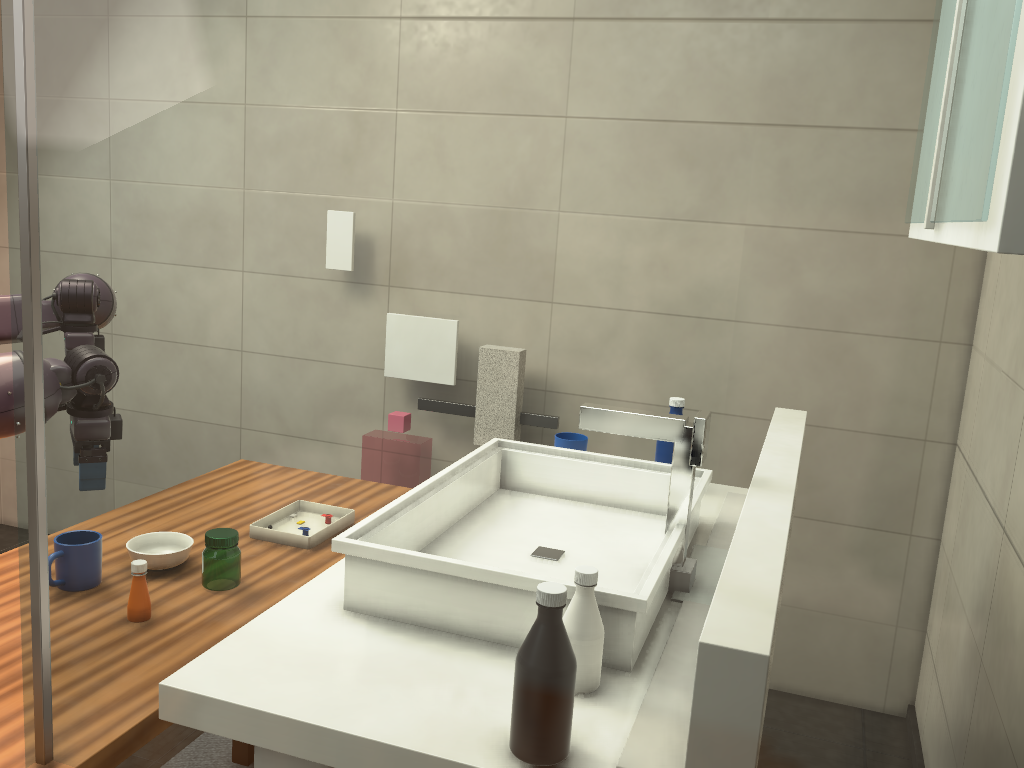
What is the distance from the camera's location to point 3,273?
3.88 m

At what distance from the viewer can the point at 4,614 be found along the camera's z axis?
1.50 meters

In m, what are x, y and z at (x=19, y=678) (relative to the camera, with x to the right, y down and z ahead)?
(-0.687, 0.411, 1.319)

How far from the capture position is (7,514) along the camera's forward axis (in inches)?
160.90

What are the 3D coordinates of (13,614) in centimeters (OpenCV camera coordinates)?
(-79.5, 36.7, 150.7)

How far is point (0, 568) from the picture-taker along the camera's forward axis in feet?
5.50

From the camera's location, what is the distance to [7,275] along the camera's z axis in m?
3.88

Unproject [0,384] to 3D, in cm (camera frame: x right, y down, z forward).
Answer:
(-74.9, 0.1, 138.5)

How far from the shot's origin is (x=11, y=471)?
404.1 cm

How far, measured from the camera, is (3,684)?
1.30m

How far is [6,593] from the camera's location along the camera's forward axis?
158.0 cm

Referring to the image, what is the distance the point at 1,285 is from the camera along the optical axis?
3898mm
